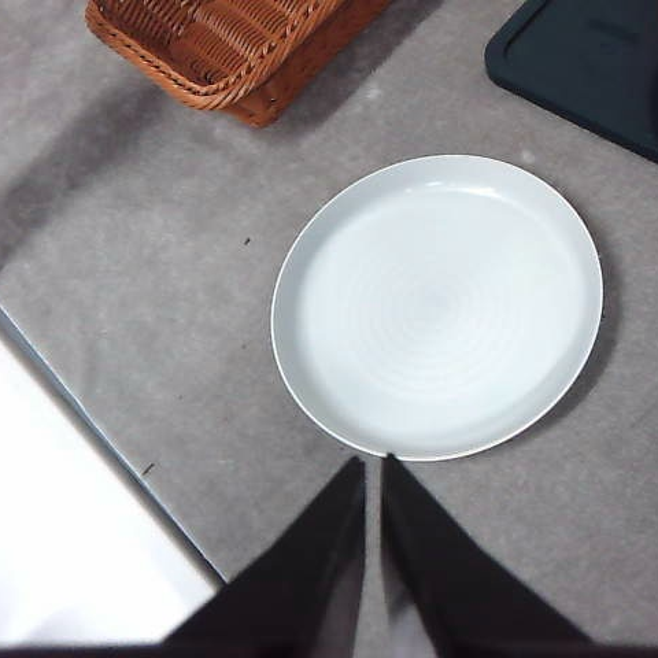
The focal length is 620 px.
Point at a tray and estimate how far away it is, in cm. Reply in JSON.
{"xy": [606, 82], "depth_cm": 37.9}
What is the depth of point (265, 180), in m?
0.433
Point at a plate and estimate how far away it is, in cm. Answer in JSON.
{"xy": [437, 306], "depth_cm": 35.5}
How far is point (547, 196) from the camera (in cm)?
34.7
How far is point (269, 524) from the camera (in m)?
0.338
